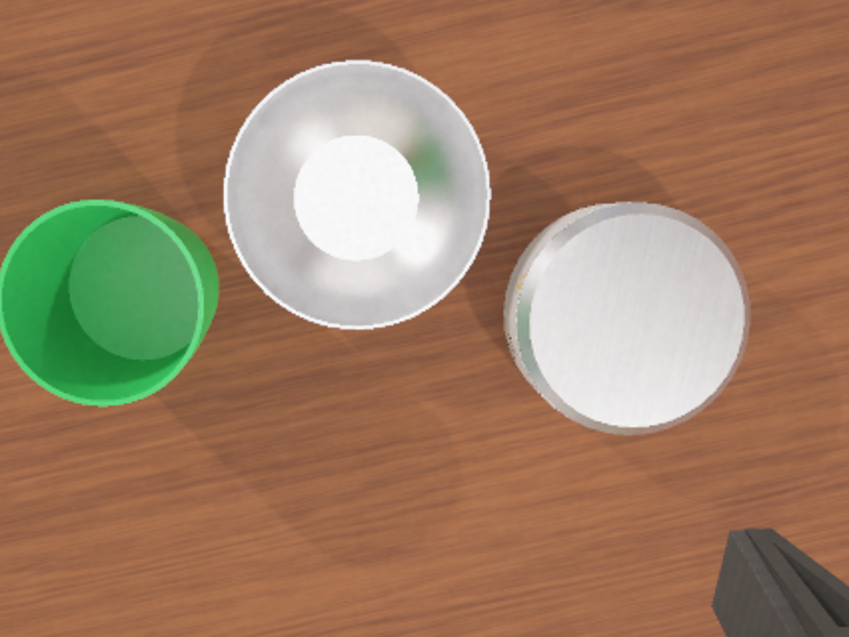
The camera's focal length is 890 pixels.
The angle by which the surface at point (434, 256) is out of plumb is 47°.
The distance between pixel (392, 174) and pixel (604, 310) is 9.5 centimetres.
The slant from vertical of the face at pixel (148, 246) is 90°.
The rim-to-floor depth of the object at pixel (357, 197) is 2.8 centimetres.
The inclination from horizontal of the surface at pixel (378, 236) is 0°.
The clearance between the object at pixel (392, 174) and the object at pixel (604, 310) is 2.0 centimetres.
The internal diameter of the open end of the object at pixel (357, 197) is 9.3 centimetres.
